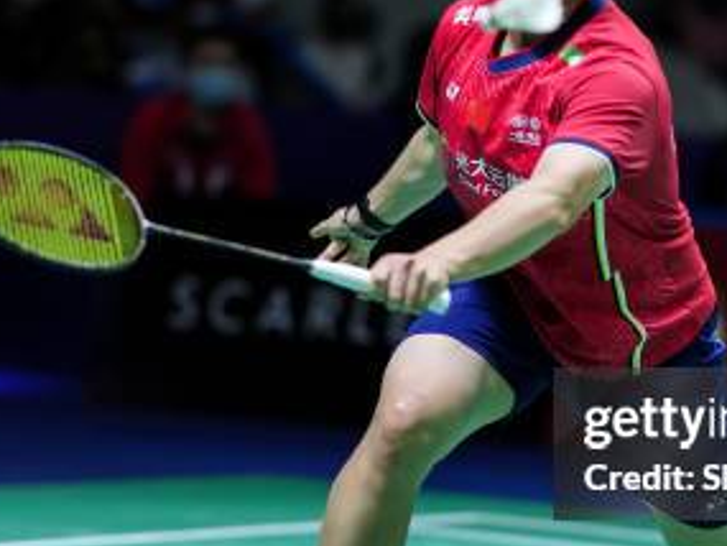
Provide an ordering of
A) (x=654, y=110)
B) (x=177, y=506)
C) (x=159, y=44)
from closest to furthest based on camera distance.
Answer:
(x=654, y=110), (x=177, y=506), (x=159, y=44)

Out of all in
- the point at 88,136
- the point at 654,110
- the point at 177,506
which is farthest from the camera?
the point at 88,136

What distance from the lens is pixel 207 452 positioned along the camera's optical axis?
76.0 ft

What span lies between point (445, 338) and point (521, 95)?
571 millimetres

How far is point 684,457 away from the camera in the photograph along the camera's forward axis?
11.3 meters

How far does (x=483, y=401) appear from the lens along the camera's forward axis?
36.4 ft

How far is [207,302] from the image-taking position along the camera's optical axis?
83.9ft

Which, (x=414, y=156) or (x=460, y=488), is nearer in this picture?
(x=414, y=156)

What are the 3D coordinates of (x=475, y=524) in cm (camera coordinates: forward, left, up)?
(1937, -40, -89)

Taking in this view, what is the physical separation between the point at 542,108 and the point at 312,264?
79 centimetres

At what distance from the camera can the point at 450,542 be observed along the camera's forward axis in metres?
18.4

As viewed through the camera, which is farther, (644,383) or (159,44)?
(159,44)

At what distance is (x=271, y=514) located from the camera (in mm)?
19488

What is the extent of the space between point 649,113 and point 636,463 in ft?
3.87

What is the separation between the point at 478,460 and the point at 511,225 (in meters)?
13.3

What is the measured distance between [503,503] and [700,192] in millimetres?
10261

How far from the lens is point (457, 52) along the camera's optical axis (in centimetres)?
1139

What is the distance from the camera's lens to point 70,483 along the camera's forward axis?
68.8ft

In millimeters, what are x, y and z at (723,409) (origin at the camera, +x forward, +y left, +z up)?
(11523, -763, -289)

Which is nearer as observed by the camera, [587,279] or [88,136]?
[587,279]

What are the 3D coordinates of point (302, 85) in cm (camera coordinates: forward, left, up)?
(3630, 41, 125)

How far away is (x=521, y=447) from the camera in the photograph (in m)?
24.3

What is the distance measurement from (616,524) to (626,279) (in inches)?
327
